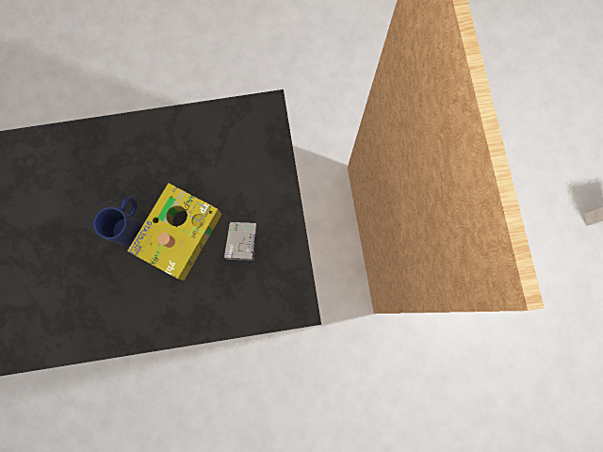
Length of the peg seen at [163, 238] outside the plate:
4.3cm
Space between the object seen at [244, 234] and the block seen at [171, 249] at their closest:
2.5cm
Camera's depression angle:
79 degrees
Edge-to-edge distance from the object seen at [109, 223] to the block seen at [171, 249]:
1.2cm
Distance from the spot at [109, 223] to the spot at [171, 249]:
15.7cm
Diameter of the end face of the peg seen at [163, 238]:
2.5cm
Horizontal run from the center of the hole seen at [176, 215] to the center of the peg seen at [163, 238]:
5.8cm
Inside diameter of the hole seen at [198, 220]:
3.0cm
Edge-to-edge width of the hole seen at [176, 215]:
4.6cm
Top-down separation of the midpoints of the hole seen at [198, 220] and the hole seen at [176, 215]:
4.8cm
